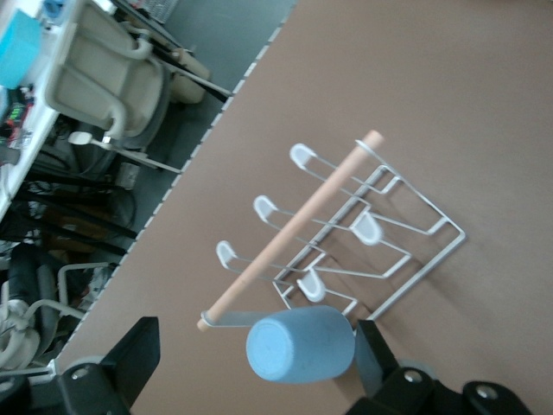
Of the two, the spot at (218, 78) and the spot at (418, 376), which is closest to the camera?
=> The spot at (418, 376).
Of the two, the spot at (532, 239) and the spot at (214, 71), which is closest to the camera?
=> The spot at (532, 239).
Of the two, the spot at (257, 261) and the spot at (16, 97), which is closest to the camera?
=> The spot at (257, 261).
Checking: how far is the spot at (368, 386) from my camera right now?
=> About 12.8 cm.
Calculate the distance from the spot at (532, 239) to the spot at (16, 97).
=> About 218.1 cm.
